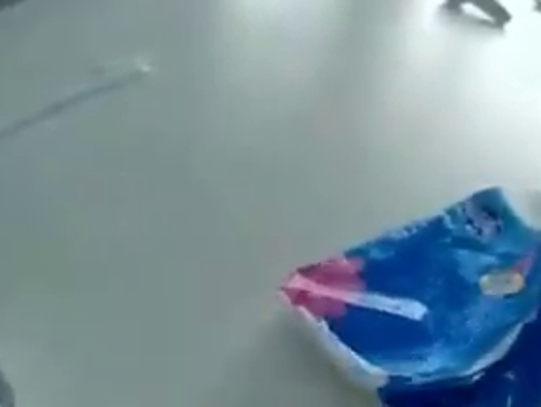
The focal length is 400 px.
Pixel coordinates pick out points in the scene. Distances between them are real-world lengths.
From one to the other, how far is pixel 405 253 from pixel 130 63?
28.6cm

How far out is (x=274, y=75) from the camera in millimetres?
304

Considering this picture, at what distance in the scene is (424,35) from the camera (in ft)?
1.422

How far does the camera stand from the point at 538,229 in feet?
0.481

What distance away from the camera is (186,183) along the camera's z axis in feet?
0.683

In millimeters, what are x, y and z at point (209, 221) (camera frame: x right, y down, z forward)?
(-29, 8, 189)

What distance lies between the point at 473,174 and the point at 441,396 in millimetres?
165

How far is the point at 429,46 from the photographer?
0.402 m

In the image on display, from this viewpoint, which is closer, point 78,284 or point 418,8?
point 78,284

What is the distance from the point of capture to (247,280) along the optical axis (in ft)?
0.538

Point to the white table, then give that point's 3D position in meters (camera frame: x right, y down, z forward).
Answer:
(154,242), at (-0.054, 0.015, 0.179)

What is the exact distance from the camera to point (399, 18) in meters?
0.475

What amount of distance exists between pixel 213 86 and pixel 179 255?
156 mm

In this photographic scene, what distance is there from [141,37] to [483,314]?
38.7 cm

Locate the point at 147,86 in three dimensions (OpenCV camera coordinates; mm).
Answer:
(-99, -88, 289)

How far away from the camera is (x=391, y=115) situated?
271mm

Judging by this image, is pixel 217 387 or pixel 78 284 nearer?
pixel 217 387

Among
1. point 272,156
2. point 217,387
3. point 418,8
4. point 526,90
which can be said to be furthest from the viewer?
point 418,8
